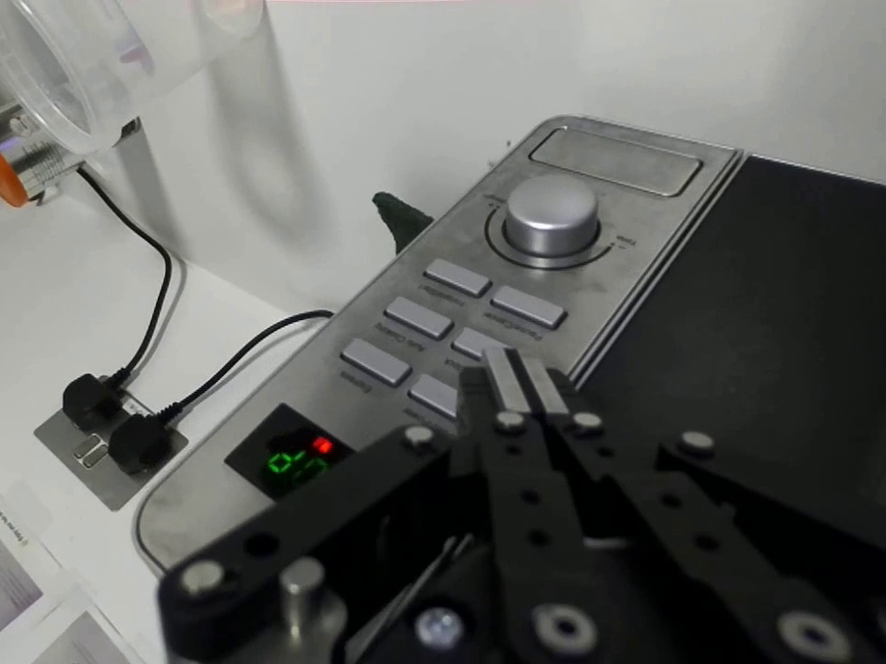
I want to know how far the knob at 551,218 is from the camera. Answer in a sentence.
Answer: The camera depth at the knob at 551,218 is 210 mm.
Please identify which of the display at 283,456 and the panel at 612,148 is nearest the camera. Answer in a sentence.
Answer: Between the panel at 612,148 and the display at 283,456, the nearer to the camera turns out to be the display.
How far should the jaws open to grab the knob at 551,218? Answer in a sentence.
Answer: The breadth of the knob at 551,218 is about 31 mm.
